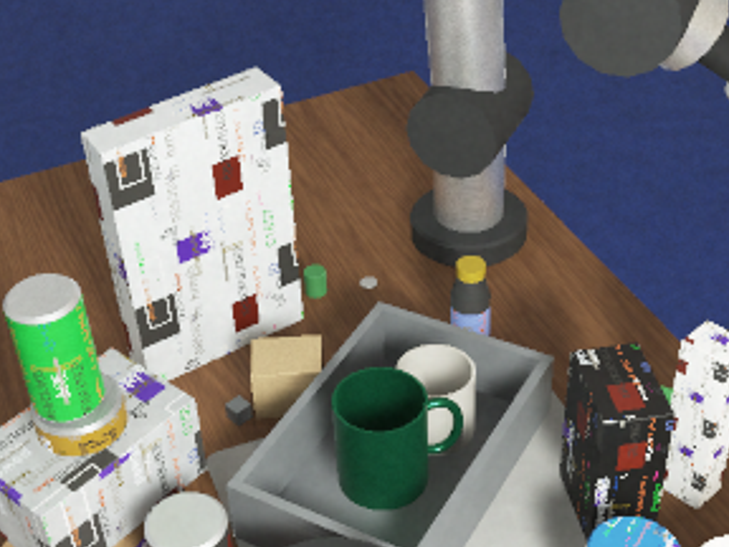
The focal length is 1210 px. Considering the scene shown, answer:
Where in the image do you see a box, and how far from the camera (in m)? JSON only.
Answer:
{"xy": [94, 487], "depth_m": 1.053}

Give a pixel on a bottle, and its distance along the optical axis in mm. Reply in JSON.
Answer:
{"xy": [472, 295], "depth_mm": 1287}

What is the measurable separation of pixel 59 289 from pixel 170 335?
322mm

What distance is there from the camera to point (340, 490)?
3.968 feet

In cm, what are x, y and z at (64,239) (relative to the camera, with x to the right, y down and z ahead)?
(-39.4, -4.6, 157.1)

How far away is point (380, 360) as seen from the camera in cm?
135.0

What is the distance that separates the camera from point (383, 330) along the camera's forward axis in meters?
1.33

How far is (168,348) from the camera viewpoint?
1324 millimetres

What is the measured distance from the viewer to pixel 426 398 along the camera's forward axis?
115.5cm

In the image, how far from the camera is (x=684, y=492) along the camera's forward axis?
1.18m

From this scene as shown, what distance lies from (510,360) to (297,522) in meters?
0.30

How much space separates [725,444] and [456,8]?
1.711 feet

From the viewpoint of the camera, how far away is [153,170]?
1193mm

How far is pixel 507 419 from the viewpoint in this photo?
117.9cm

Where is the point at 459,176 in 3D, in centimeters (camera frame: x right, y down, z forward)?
(10.8, -11.1, 141.5)

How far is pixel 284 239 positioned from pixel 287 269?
4.2 cm
